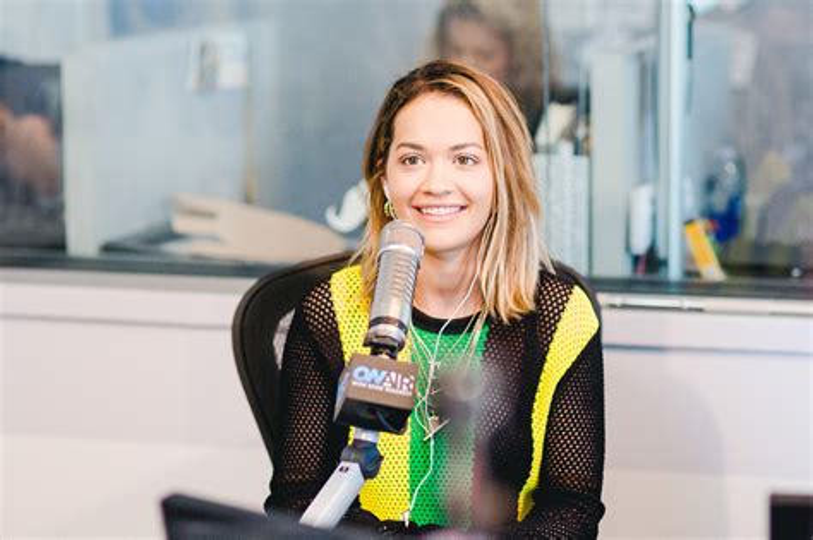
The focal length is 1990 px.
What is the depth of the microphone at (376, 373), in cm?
175.0
